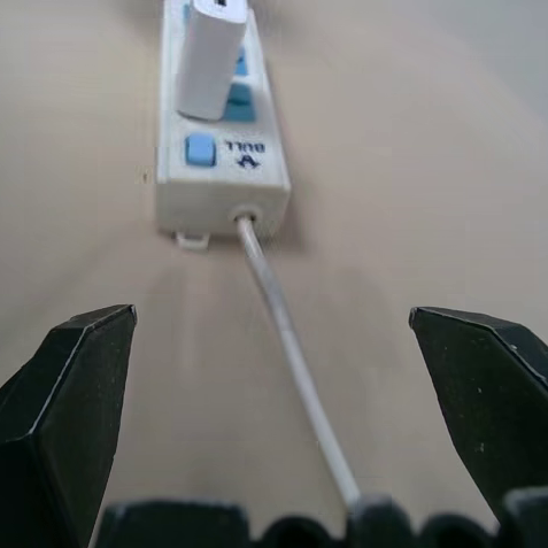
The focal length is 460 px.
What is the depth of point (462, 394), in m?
0.08
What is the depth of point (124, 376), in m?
0.10
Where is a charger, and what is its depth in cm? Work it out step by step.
Pixel: (214, 52)
Endpoints: (181, 52), (235, 62)
Size in the image = sqrt((235 - 181)^2 + (62 - 52)^2) = 55 px
Real size ≈ 2.3 cm
Depth = focal length * real size / size in the image = 460 * 2.3 / 55 = 19.2 cm
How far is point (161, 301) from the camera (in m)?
0.20
